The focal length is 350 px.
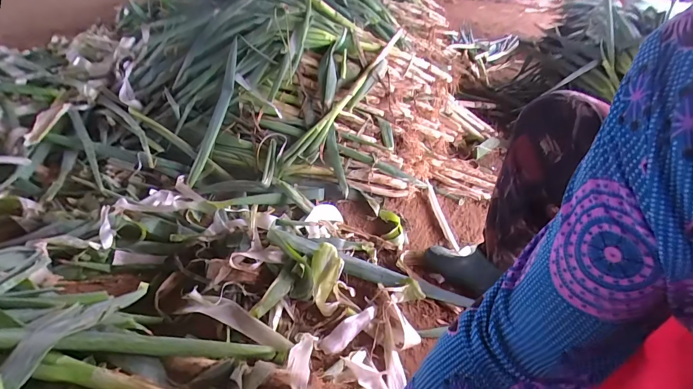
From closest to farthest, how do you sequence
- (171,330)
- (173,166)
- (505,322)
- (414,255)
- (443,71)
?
(505,322)
(171,330)
(414,255)
(173,166)
(443,71)

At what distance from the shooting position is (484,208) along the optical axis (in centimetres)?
108.6

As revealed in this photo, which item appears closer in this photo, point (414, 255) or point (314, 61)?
point (414, 255)

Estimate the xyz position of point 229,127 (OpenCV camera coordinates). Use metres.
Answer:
(-0.364, -0.207, 1.095)

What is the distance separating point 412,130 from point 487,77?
2.784 feet

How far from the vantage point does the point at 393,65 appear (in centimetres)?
120.8

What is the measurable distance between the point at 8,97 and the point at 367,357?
4.232ft

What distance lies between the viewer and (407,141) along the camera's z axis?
1.124m

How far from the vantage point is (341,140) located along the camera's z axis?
1.102m

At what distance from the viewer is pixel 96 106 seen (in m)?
1.132

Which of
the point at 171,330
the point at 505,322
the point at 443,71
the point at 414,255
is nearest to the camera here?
the point at 505,322

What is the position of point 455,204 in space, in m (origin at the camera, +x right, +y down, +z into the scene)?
(0.338, 0.030, 1.093)

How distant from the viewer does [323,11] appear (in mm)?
1111

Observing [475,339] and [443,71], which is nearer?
[475,339]

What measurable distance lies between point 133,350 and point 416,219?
0.744m

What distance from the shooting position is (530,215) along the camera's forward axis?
1.906 ft

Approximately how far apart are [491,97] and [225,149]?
112.2cm

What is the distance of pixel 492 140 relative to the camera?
1.322 m

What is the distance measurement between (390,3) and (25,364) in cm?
147.7

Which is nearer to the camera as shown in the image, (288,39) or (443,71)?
(288,39)

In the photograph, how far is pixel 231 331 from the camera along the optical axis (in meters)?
0.670

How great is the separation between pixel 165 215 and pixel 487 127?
3.789ft

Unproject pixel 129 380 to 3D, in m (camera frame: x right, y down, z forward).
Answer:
(-0.292, 0.251, 0.476)
